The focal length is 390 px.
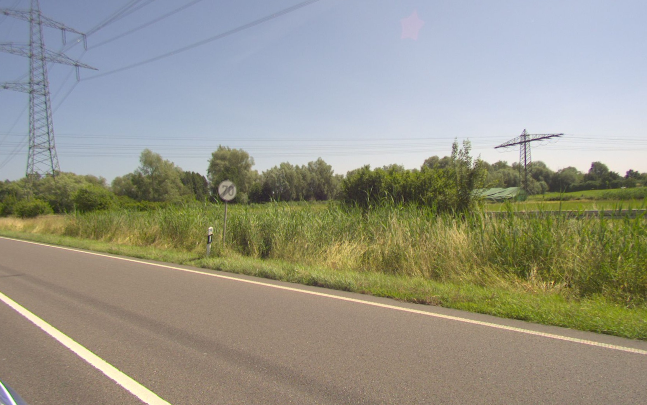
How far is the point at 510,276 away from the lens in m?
7.28

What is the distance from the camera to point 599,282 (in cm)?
645

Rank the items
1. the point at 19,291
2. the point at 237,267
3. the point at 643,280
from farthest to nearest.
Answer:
the point at 237,267, the point at 19,291, the point at 643,280

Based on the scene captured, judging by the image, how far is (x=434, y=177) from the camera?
56.6 feet

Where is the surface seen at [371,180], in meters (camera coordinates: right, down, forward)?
(2.33, -1.01, 18.71)

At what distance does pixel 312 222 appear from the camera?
459 inches

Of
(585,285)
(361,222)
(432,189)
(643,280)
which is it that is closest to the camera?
(643,280)

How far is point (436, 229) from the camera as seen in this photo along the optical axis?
360 inches

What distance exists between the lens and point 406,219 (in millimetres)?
10605

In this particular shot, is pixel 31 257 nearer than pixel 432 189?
Yes

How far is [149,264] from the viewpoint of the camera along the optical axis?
11278 mm

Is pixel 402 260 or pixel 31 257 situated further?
pixel 31 257

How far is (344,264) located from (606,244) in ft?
18.0

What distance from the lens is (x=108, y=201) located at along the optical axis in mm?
44102

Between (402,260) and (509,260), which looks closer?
(509,260)

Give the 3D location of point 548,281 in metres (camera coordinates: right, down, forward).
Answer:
(4.22, 1.44, 7.32)

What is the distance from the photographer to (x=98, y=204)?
4307 cm

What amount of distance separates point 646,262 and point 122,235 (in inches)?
778

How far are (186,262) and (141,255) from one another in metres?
2.58

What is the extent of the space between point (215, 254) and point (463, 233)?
267 inches

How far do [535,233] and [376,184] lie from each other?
36.0 ft

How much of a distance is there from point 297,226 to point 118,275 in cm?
492

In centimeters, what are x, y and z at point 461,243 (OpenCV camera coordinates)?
(295, 86, 832)
